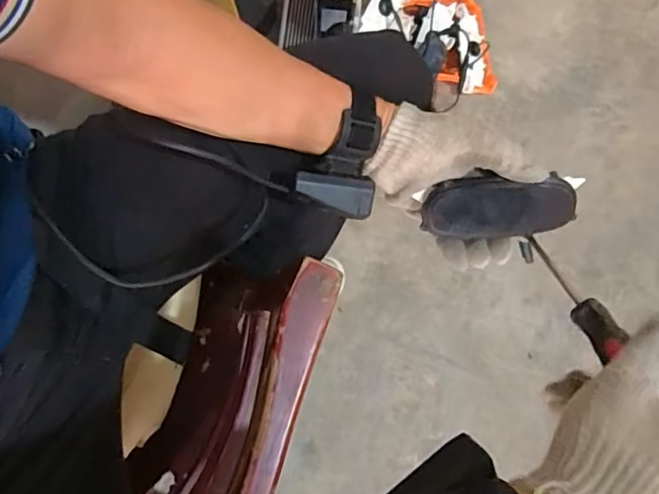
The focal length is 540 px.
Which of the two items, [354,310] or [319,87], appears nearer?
[319,87]

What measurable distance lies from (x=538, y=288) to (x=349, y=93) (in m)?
0.651

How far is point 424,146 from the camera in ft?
1.422

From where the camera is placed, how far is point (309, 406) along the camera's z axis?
0.919 meters

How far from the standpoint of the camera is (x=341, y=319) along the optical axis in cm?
93.2

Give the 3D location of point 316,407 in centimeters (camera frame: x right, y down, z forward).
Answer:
(-2.2, 27.1, 91.6)

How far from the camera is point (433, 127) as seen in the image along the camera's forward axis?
43.6 centimetres

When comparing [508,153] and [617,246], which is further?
[617,246]

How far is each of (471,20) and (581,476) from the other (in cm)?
91.0

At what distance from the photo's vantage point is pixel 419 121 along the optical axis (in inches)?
17.20

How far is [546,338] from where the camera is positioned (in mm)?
936

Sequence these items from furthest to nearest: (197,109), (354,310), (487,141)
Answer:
(354,310) > (487,141) > (197,109)

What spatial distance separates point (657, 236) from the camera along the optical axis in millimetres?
956

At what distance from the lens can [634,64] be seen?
102.9cm

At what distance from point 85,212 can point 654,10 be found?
1111mm

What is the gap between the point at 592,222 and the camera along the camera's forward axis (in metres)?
0.949

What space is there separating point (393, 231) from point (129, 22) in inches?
26.99

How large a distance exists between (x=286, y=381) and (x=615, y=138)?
0.952m

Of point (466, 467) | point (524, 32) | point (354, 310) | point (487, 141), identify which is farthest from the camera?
point (524, 32)

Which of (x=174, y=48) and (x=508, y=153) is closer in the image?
(x=174, y=48)

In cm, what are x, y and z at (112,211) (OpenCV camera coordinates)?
(-17.9, -2.9, 44.8)

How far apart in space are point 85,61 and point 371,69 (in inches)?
11.44

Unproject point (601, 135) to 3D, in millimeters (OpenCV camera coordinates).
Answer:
(503, -206, 1007)
